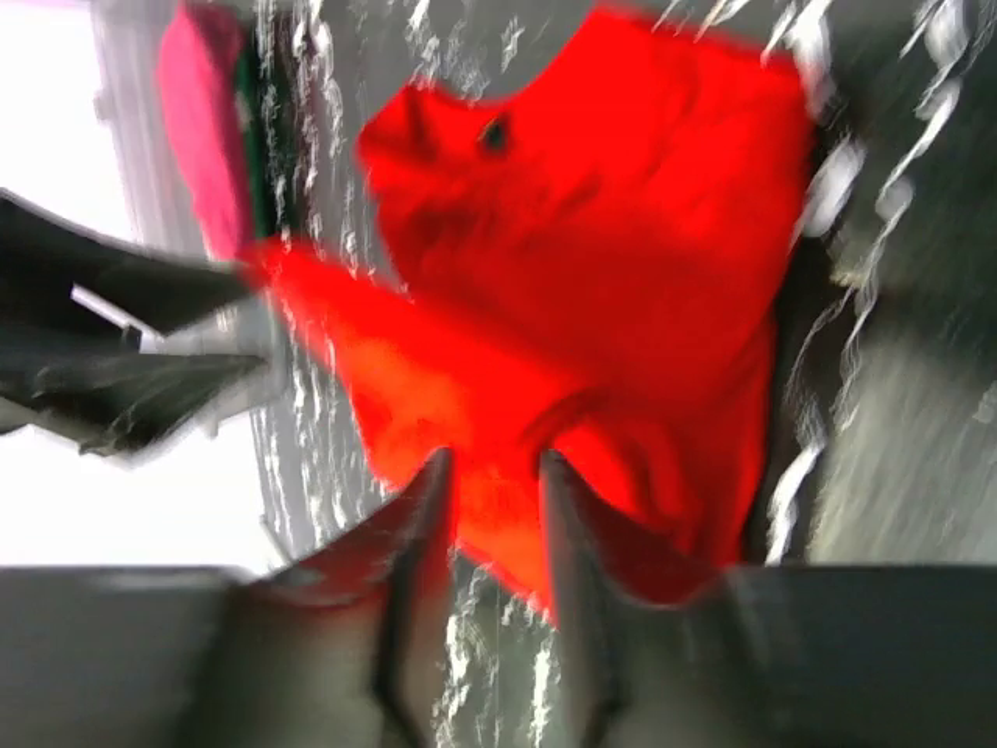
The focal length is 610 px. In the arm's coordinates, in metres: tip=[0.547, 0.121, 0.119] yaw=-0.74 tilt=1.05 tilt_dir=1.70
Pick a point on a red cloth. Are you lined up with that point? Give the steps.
Red cloth: at (589, 265)
Going straight down, the gripper lands at: (724, 390)
Offset right in the picture ≈ -0.068 m
Offset up in the picture ≈ 0.036 m
Picture right, in the arm's axes = (cos(yaw), sin(yaw)) = (cos(-0.74), sin(-0.74)) = (0.738, -0.674)
Picture up, in the arm's axes = (-sin(yaw), cos(yaw)) = (0.674, 0.738)
Move = offset right × picture right + offset up × picture up = -0.068 × (0.738, -0.674) + 0.036 × (0.674, 0.738) = (-0.026, 0.072) m
Goal = tip + move = (0.547, 0.121) + (-0.026, 0.072) = (0.521, 0.193) m
Length of the move = √((-0.026)² + 0.072²) = 0.077 m
Lined up (within 0.02 m)? 0.077 ≥ 0.02, so no
